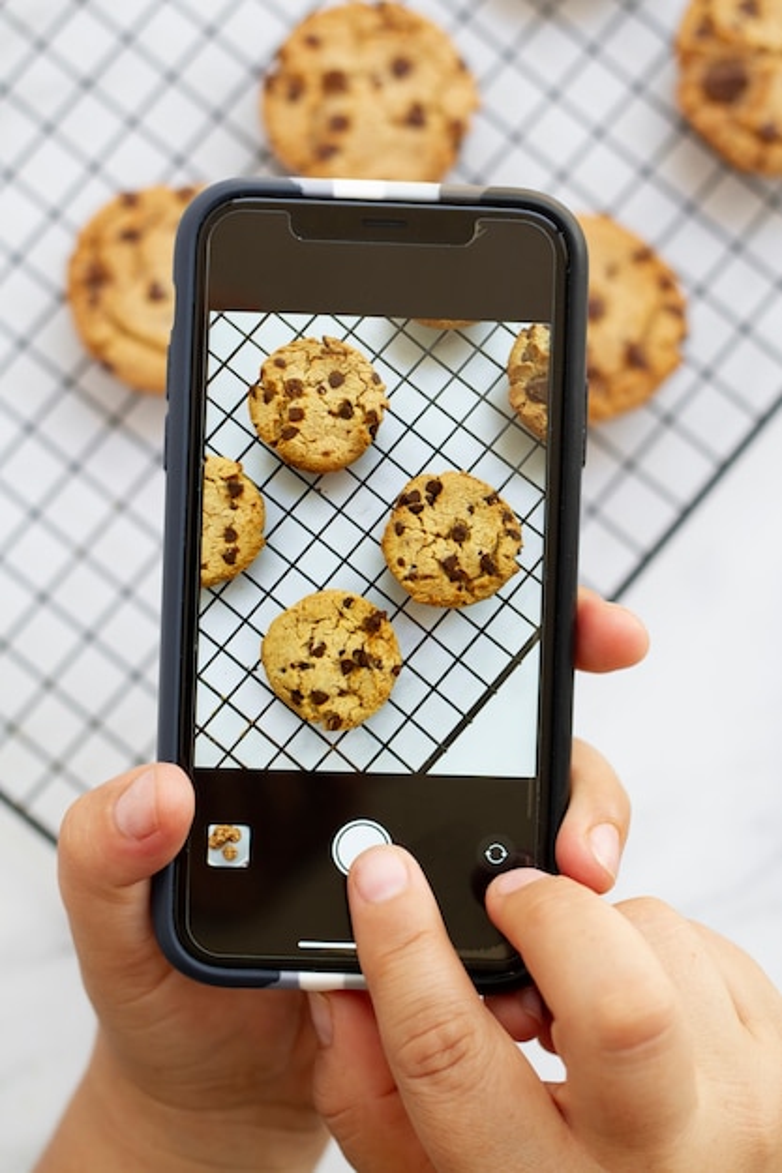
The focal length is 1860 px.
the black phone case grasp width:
0.082 metres
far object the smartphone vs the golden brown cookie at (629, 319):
The golden brown cookie
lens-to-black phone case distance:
0.372 metres
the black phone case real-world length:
0.162 metres
